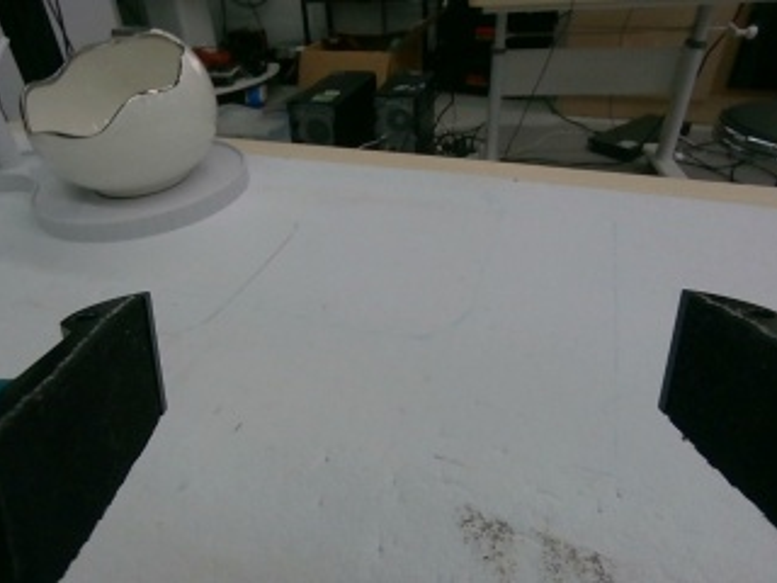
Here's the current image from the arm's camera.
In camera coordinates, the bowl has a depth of 336 millimeters.
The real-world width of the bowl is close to 128 millimeters.
